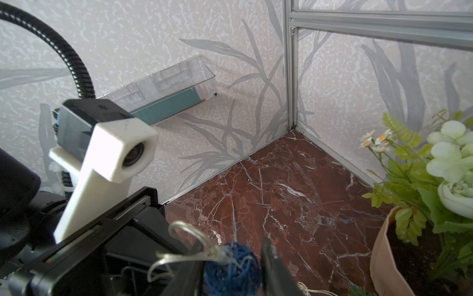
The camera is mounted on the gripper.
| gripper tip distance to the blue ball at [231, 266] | 16 millimetres |
